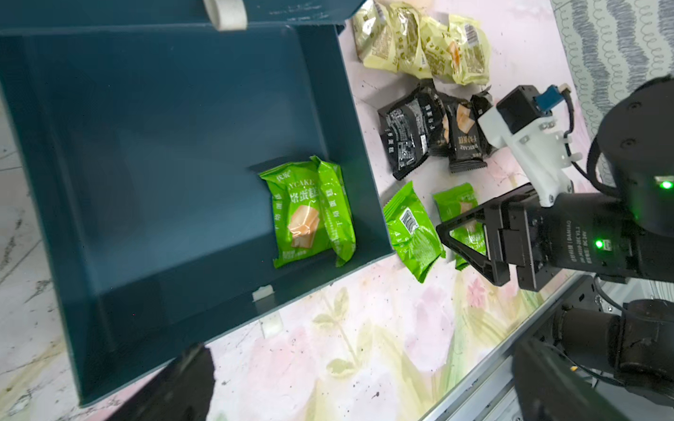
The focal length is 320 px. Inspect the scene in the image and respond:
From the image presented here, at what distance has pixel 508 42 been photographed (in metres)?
0.425

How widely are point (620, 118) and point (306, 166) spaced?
20.9 cm

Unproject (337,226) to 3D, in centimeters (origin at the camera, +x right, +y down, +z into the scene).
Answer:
(0.1, 1.0, 24.4)

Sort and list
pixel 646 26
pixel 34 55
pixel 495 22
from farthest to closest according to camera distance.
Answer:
pixel 646 26
pixel 495 22
pixel 34 55

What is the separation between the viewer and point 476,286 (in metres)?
0.357

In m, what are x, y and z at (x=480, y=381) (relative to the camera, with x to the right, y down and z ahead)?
(0.157, 0.172, 0.350)

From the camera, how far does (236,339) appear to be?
249 mm

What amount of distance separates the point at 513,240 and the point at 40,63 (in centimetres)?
34.8

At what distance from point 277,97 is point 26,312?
0.661 ft

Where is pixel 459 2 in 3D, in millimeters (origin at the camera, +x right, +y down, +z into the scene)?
(160, -256, 382)

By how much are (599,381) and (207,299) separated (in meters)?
0.510

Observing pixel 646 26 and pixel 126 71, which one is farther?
pixel 646 26

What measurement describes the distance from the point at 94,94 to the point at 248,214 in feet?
0.402

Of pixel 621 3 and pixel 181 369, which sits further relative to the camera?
pixel 621 3

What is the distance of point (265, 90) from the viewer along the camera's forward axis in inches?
10.40

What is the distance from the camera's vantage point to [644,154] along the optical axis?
0.482ft

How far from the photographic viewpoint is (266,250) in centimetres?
25.9

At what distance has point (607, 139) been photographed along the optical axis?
0.165 metres

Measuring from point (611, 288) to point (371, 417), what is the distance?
43.6 cm

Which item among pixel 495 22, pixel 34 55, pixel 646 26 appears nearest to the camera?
pixel 34 55

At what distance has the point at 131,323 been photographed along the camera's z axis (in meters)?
0.222

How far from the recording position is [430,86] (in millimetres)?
324
